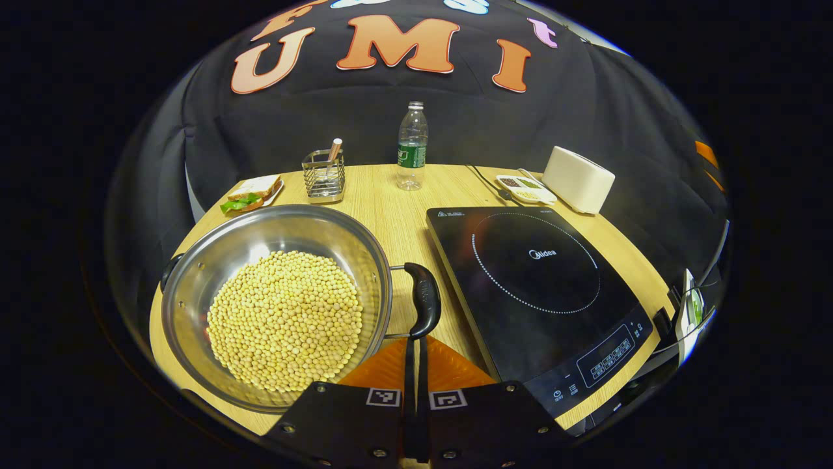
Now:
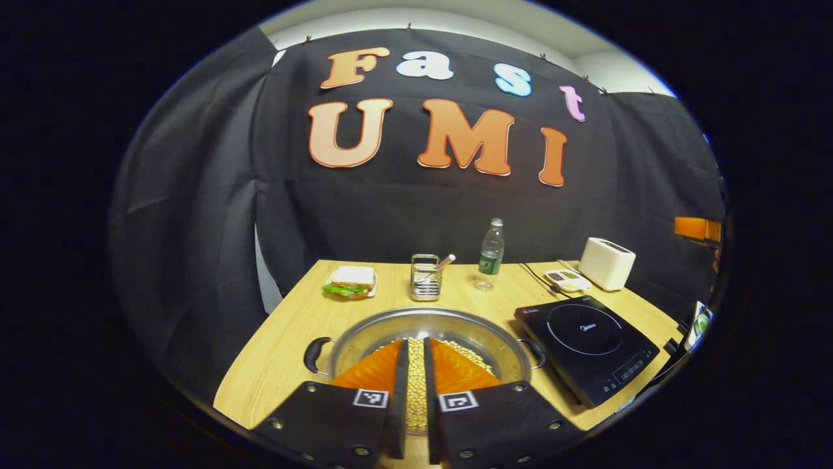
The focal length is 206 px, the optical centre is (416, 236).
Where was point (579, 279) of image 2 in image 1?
[541, 190]
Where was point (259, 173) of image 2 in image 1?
[188, 121]
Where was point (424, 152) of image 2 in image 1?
[344, 57]
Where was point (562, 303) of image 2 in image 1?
[506, 211]
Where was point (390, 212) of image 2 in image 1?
[309, 120]
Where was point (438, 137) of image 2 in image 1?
[362, 43]
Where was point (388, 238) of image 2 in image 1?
[310, 148]
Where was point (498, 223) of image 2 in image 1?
[417, 106]
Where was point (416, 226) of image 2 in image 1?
[338, 131]
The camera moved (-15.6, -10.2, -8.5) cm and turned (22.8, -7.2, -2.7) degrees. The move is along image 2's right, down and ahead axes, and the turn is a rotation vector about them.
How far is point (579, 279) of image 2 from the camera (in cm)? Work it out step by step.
In image 1: (541, 190)
Lens distortion: too large to triangulate
Depth by eye ≈ 53.4 cm
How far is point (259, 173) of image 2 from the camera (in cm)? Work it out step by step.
In image 1: (188, 121)
Lens distortion: too large to triangulate
Depth by eye ≈ 58.2 cm
